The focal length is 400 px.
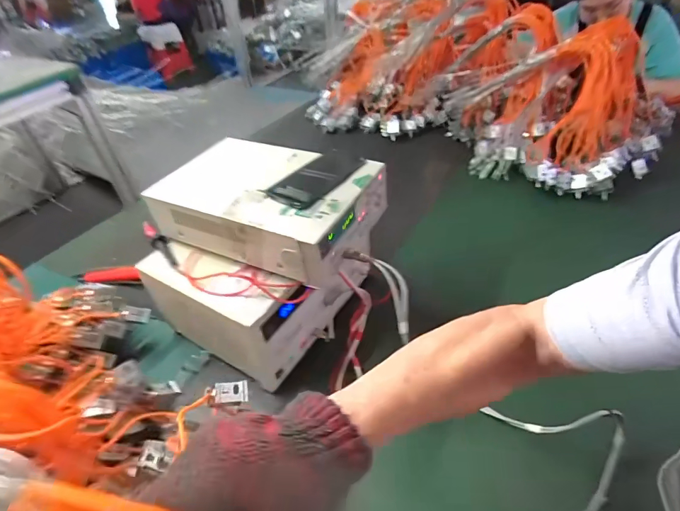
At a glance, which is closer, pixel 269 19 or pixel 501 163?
pixel 501 163

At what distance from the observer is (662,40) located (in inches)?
54.38

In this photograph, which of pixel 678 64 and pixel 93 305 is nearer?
pixel 93 305

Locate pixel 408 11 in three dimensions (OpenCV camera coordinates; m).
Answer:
(0.225, -0.797, 1.296)

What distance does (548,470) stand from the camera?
1.879 ft

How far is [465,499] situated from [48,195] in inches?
54.04

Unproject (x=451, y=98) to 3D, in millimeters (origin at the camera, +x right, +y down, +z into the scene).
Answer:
(330, -464, 1167)

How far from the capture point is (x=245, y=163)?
695 millimetres

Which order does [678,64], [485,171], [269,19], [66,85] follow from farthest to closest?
[269,19]
[678,64]
[485,171]
[66,85]

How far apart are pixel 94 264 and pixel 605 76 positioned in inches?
48.85

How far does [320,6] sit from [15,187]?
61.94 inches

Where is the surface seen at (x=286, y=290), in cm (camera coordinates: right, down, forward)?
(-7.6, 5.0, 56.0)

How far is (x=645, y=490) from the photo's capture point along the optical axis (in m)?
0.524

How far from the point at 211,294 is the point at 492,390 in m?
0.396

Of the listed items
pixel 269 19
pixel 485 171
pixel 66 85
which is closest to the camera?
pixel 66 85

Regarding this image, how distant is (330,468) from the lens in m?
0.238

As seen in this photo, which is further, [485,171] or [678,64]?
[678,64]

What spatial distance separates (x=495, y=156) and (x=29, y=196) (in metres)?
1.373

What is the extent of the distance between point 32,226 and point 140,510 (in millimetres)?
1199

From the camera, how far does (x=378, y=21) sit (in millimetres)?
1268

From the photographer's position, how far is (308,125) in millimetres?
1323

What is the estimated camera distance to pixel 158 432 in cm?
55.1

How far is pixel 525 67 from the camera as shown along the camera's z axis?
1041 mm
